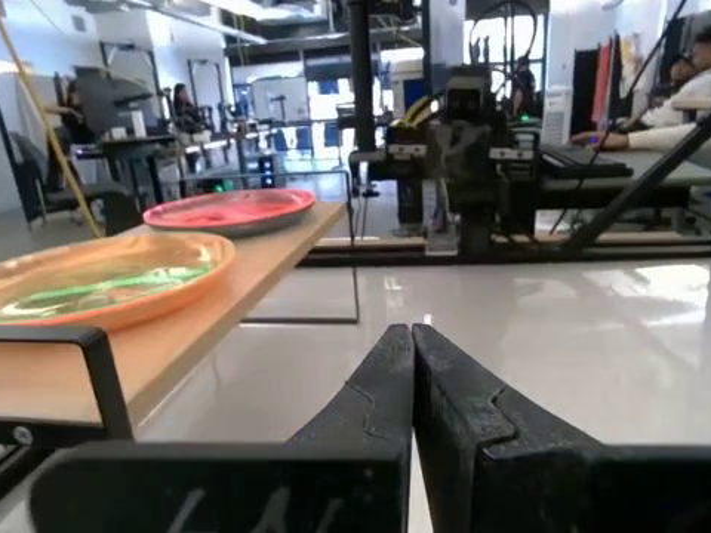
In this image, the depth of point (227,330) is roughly 24 cm.
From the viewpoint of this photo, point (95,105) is 352 cm away.
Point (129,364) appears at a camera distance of 20 cm.
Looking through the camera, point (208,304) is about 27 cm away.
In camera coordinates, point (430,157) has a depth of 58 cm.
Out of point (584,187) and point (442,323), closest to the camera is point (442,323).
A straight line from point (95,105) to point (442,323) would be 379 cm long.
